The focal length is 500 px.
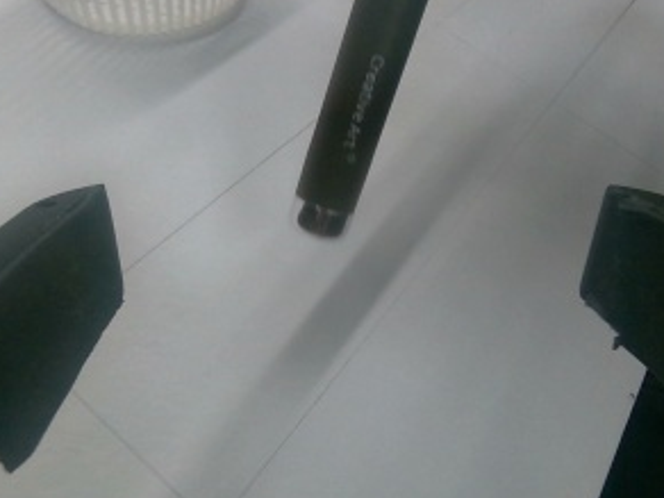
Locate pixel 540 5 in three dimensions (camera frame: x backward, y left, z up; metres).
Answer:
(-0.375, -0.157, 0.184)

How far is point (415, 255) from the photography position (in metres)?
0.23

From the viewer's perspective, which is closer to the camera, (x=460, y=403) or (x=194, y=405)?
(x=194, y=405)

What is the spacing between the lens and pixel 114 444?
16.7 cm

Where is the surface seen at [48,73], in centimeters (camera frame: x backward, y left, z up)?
(-24.2, 14.1, 8.7)

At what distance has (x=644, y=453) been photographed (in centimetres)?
20.8

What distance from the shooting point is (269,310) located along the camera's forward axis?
0.671ft

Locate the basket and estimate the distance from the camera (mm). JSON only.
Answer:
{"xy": [142, 3], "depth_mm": 243}

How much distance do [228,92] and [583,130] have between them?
21.7 centimetres

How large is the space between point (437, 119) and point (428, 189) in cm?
5.4

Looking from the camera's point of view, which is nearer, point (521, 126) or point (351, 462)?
point (351, 462)

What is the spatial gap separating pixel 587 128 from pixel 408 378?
0.21 metres

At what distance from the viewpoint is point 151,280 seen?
0.655 ft

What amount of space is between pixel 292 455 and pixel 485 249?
13.6 centimetres

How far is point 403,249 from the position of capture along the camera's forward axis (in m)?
0.23

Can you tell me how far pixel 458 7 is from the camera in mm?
349

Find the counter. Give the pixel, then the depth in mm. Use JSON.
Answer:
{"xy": [214, 355], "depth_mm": 190}

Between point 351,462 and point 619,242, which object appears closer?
point 619,242

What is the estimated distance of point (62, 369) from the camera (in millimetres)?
64

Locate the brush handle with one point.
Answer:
(355, 105)
